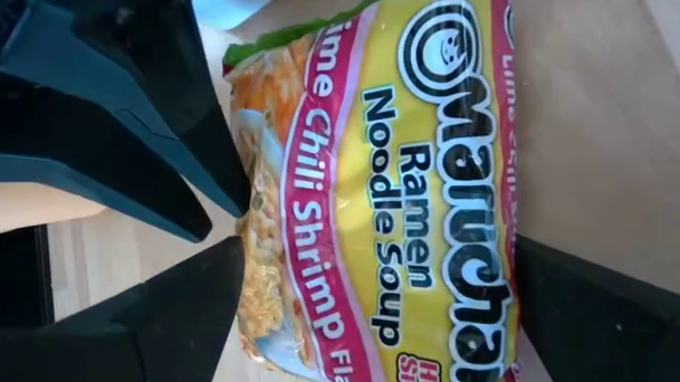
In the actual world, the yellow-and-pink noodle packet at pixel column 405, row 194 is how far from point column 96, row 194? roughly 101 millimeters
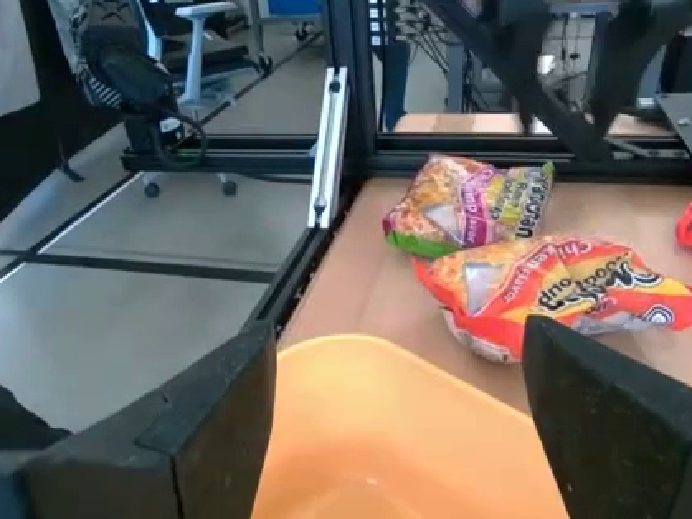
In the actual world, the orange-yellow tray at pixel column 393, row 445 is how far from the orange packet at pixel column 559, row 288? roughly 130 millimeters
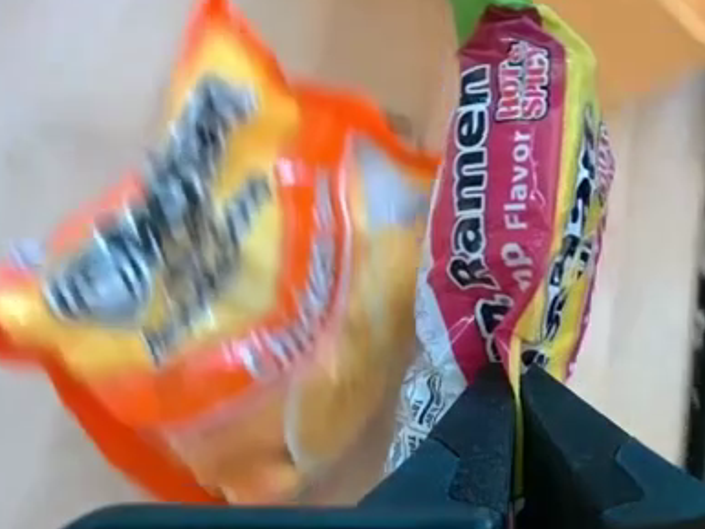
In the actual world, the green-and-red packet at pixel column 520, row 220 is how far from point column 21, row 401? roughly 160 millimeters
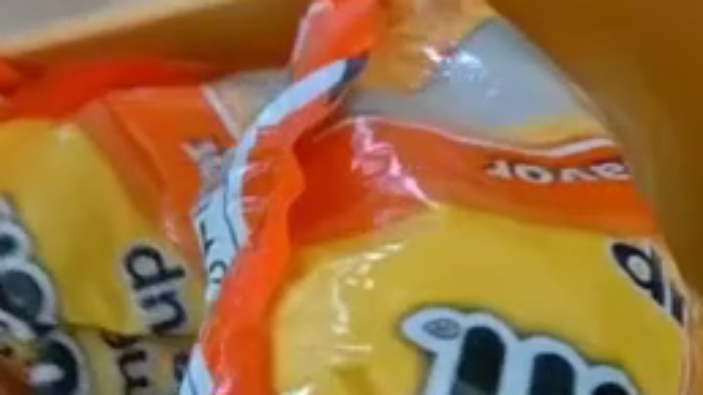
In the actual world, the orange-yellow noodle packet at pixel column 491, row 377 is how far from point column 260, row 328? roughly 20 millimeters
